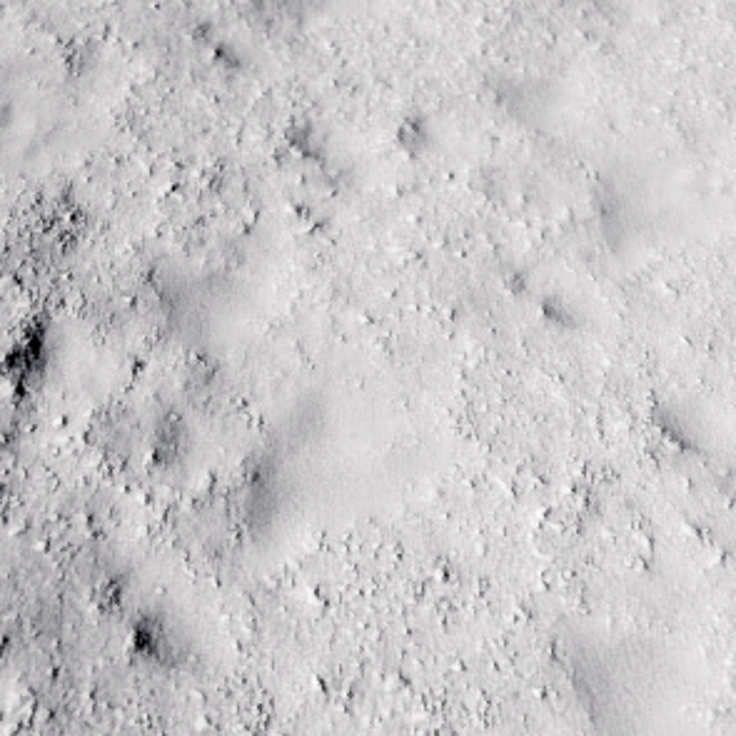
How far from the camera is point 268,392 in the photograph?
6.06m

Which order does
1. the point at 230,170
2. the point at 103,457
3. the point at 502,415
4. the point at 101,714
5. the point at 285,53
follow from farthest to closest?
1. the point at 285,53
2. the point at 230,170
3. the point at 502,415
4. the point at 103,457
5. the point at 101,714

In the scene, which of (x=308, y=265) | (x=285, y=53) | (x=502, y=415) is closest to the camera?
(x=502, y=415)

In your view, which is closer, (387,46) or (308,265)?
(308,265)

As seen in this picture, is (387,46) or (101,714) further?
(387,46)

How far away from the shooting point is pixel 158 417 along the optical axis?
576cm

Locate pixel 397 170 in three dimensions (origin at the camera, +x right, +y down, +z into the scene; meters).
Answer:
(0.26, -1.76, 7.61)

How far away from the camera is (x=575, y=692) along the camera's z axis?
4958 millimetres

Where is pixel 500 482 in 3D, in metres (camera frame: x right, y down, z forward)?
(0.96, 0.87, 5.83)

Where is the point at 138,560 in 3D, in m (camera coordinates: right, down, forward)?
(-1.52, 1.29, 5.12)

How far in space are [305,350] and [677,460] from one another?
2.97m

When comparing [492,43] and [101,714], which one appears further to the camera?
[492,43]

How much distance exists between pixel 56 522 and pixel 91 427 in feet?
2.49

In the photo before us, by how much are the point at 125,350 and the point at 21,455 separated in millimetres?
1120

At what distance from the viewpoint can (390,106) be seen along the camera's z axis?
812 centimetres

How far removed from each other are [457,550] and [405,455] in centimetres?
82

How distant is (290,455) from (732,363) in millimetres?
3740

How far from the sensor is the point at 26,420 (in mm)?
5536

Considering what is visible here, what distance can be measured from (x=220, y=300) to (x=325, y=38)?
11.8ft

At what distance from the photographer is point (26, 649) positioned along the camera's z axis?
15.1ft

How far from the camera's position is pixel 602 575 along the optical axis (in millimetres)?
5462

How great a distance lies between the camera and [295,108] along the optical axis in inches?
313

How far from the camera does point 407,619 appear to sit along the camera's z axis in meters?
5.14
